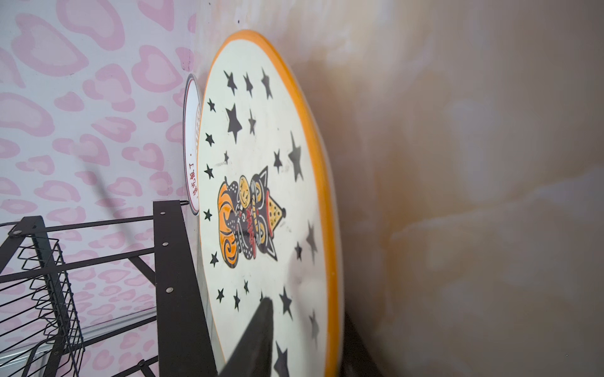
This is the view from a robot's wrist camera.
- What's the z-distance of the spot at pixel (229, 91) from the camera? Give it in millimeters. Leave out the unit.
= 147
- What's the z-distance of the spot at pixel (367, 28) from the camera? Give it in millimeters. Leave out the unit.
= 77
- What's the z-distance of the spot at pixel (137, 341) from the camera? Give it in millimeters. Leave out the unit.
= 811
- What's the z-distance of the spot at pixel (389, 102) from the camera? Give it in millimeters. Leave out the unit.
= 71
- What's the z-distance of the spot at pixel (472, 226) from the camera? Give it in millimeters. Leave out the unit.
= 54
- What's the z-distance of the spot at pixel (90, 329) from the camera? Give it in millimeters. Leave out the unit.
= 766
